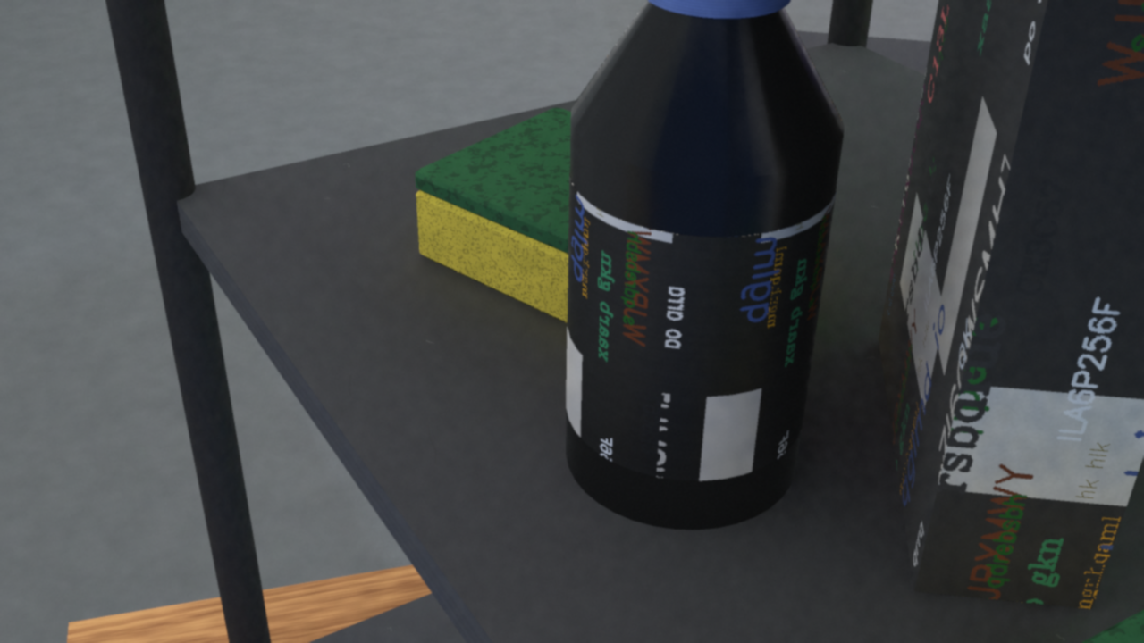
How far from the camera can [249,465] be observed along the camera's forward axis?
5.869 feet

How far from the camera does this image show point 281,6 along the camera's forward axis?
3.449 m

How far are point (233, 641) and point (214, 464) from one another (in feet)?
0.328

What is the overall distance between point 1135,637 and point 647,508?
0.107 metres

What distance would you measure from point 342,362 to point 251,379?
1680 millimetres

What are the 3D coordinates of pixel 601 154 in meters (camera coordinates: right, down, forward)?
(0.006, -0.034, 0.251)

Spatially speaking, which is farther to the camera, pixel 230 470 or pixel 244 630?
pixel 244 630

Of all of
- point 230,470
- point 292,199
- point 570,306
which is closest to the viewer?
point 570,306

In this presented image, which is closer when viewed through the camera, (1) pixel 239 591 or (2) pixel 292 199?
(2) pixel 292 199

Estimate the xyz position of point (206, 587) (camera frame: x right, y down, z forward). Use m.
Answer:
(-0.464, 0.338, 1.586)

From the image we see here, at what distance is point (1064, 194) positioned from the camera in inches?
8.64

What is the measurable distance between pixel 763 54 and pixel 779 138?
0.017 m

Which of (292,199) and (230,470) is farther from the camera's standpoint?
(230,470)

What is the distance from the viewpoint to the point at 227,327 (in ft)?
6.861

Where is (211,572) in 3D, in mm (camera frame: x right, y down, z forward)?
(-465, 323, 1609)

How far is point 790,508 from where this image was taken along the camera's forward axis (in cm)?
29.7

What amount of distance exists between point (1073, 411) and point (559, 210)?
0.162m

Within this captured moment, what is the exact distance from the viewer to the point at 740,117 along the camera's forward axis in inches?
9.50

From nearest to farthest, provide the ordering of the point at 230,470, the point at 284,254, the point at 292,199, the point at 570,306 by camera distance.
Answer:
the point at 570,306 → the point at 284,254 → the point at 292,199 → the point at 230,470

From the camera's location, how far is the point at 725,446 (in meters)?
0.278

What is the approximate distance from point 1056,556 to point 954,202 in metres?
0.078

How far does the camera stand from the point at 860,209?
42.7cm

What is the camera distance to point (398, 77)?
9.940 feet
